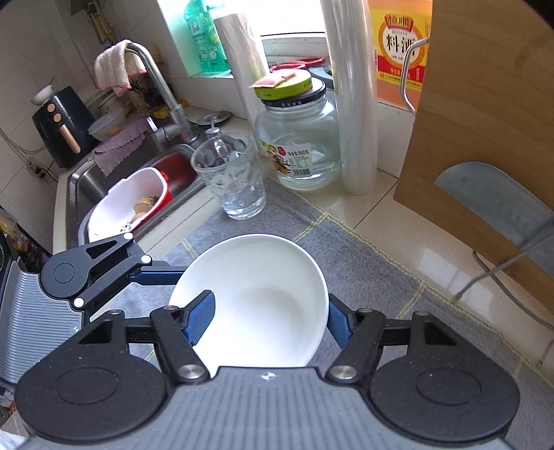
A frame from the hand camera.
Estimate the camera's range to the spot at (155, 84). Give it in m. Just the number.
0.437
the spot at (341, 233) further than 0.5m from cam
No.
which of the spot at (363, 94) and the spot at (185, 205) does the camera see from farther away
spot at (185, 205)
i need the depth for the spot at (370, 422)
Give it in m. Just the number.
0.039
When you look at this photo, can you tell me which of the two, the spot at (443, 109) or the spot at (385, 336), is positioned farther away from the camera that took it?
spot at (443, 109)
